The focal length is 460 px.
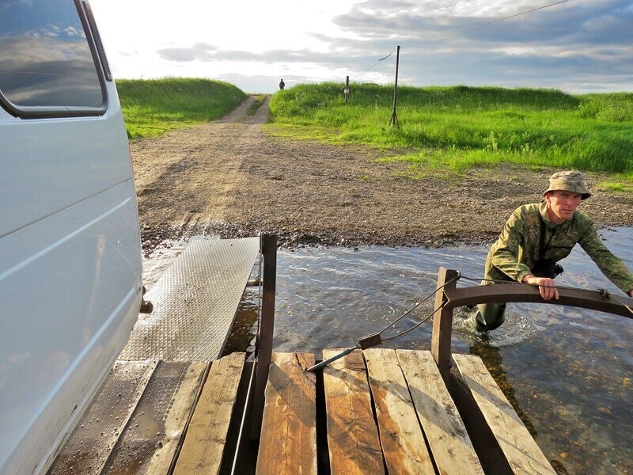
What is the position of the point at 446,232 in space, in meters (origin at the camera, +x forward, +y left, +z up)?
(7.71, -2.20, 0.09)

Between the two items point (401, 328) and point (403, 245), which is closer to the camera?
point (401, 328)

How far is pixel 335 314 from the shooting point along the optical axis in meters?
5.20

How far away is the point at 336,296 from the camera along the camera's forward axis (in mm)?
5598

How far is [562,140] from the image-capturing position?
1648cm

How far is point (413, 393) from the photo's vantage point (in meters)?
3.15

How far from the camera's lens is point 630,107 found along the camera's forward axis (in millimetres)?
29359

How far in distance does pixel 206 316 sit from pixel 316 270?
6.88ft

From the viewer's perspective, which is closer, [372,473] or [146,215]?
[372,473]

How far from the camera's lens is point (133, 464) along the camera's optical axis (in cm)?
256

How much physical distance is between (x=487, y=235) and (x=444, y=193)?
7.88 ft

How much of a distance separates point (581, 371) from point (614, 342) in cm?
80

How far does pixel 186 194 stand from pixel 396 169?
570 centimetres

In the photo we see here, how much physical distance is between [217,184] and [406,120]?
1332cm

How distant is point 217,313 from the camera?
4.53 m

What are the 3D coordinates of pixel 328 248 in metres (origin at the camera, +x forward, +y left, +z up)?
(6.89, -0.19, -0.17)

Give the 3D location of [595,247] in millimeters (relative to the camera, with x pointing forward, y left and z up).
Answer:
(4148, -2533, -90)

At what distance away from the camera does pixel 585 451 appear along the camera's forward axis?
11.2 ft

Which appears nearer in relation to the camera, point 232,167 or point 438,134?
point 232,167

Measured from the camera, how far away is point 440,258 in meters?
6.78

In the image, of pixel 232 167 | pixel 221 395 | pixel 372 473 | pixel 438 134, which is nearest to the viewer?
pixel 372 473

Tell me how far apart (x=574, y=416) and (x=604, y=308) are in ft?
3.70

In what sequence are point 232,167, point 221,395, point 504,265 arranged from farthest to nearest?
point 232,167 → point 504,265 → point 221,395
